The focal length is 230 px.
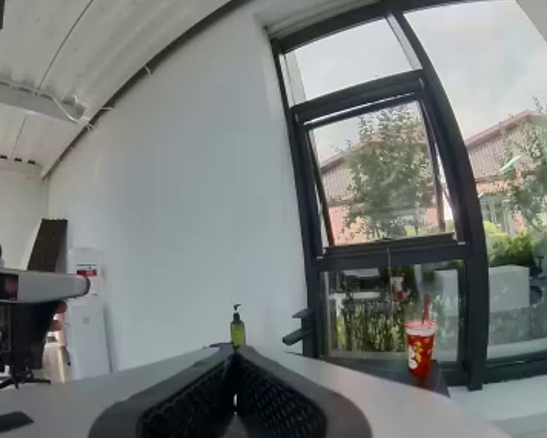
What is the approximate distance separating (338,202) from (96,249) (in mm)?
1985

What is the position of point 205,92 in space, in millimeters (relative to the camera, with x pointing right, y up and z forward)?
(-394, 776, 1284)

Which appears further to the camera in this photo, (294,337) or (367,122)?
(367,122)

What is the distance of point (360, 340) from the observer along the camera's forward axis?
3.827 ft

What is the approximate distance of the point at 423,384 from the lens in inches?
18.91

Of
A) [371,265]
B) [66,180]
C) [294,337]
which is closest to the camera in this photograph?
[294,337]

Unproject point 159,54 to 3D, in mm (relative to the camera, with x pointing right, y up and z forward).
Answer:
(-899, 1401, 1574)

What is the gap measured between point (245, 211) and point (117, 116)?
173.9 centimetres

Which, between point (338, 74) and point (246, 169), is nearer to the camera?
point (246, 169)

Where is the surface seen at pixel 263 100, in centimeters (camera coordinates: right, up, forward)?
(-3.7, 59.2, 110.2)

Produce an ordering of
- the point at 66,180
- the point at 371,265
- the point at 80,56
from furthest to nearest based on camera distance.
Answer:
the point at 66,180, the point at 80,56, the point at 371,265

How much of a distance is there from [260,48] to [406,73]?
31.39 inches

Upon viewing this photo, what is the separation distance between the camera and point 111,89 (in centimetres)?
165.1

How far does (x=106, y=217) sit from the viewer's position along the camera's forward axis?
5.379 feet

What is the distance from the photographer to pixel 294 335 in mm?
670

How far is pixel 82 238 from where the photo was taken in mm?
1855

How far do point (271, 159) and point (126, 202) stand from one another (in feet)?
3.89

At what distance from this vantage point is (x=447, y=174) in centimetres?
97.5

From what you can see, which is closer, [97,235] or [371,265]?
[371,265]

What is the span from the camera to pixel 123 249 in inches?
58.21

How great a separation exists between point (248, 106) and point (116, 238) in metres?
1.38

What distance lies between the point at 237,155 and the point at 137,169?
888 millimetres

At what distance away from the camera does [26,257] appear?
66.17 inches
